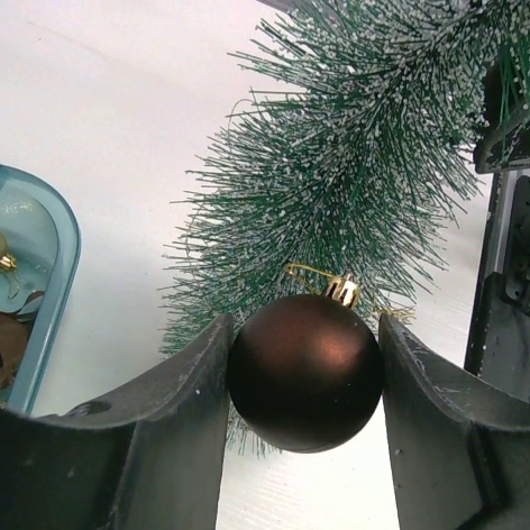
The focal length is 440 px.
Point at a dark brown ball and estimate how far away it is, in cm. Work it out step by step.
Position in the image: (305, 369)
Endpoints: (250, 318), (361, 428)
Size in pixels = sqrt((361 - 250)^2 + (428 - 318)^2) = 156 px
Actual size: about 4.6 cm
Distance = focal length * actual size / size in pixels = 440 * 4.6 / 156 = 13.0 cm
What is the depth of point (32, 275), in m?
0.387
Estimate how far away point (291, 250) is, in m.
0.183
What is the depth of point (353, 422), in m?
0.125
